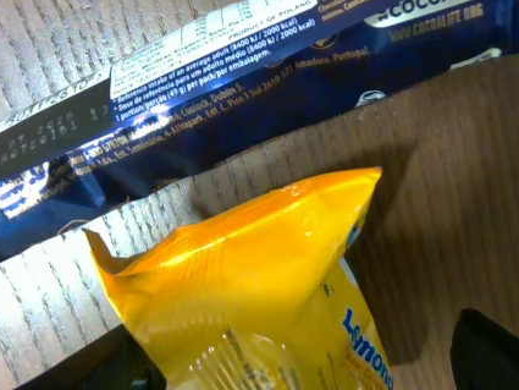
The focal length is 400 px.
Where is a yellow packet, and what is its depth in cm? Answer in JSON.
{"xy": [238, 301], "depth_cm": 7.4}
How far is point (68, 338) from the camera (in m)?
0.119
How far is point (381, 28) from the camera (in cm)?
7.1
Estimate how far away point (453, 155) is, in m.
0.105
